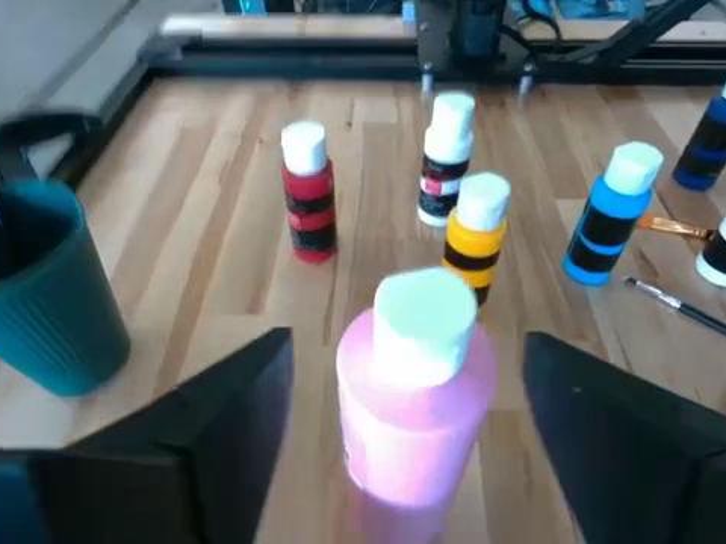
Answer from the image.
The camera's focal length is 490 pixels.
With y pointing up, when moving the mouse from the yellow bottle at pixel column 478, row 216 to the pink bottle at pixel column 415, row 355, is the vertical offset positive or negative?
negative
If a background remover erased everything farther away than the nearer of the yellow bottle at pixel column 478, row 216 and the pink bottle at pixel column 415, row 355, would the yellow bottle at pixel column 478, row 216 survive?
no
